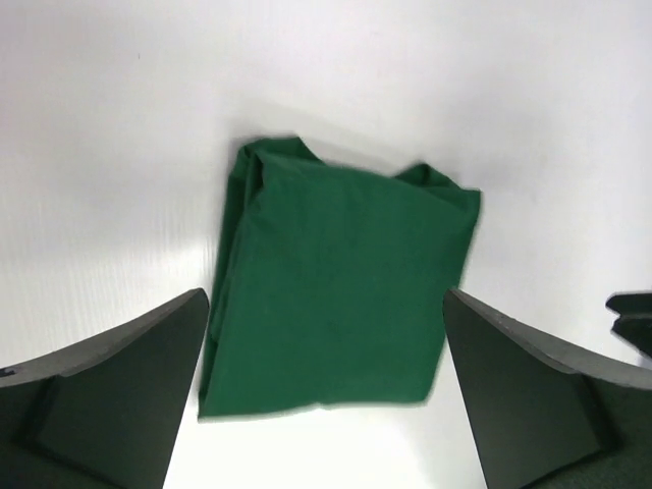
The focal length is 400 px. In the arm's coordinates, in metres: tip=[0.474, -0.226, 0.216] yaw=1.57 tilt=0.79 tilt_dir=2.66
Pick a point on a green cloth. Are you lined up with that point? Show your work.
Green cloth: pixel (340, 259)
Where the gripper would land if lowered straight down: (225, 229)
Offset right in the image ≈ 0.091 m
Offset up in the image ≈ -0.028 m
Image right, in the arm's axes = (cos(yaw), sin(yaw)) = (cos(1.57), sin(1.57)) = (0.001, 1.000)
Image up, in the arm's axes = (-sin(yaw), cos(yaw)) = (-1.000, 0.001)
Move = offset right * image right + offset up * image up = 0.091 * (0.001, 1.000) + (-0.028) * (-1.000, 0.001) = (0.028, 0.091) m
New position = tip + move = (0.474, -0.226) + (0.028, 0.091) = (0.502, -0.135) m
Length of the move = sqrt(0.028^2 + 0.091^2) = 0.095 m
Lined up (within 0.02 m)? 0.095 >= 0.02, so no
